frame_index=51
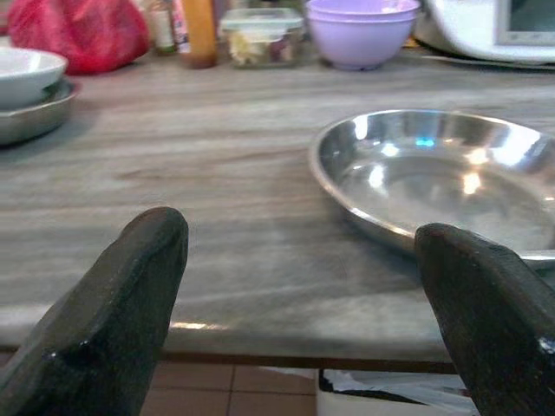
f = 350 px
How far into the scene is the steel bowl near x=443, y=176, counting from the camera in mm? Around 227 mm
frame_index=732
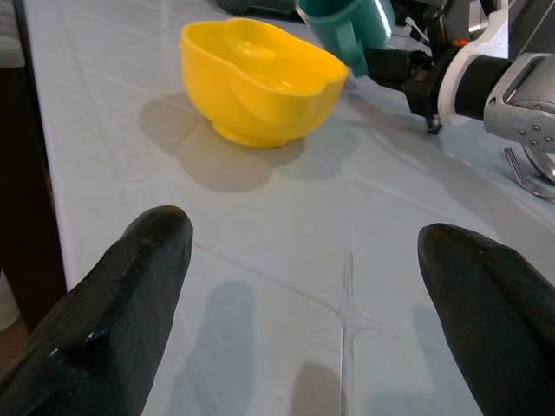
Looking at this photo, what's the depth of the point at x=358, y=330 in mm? Around 146 mm
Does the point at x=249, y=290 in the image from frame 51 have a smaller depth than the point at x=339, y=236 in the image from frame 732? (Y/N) Y
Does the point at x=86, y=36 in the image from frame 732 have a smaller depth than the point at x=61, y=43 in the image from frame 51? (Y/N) Y
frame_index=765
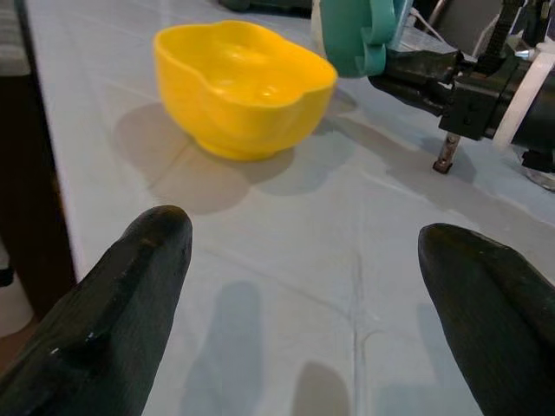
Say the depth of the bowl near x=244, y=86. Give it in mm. Around 265 mm
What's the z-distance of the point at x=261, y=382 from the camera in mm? Around 122 mm
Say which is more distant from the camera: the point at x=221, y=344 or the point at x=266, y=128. The point at x=266, y=128
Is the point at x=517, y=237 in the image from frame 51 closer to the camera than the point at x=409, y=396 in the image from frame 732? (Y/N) N
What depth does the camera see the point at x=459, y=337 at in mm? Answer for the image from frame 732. Around 81 mm
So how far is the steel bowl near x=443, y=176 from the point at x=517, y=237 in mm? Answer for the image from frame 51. Around 62 mm
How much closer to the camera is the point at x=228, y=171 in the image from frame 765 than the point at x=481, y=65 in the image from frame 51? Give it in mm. 267 mm
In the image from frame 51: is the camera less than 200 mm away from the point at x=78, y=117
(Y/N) N
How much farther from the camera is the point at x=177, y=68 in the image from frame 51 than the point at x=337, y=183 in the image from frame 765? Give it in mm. 248 mm
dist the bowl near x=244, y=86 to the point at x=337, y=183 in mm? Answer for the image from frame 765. Around 107 mm
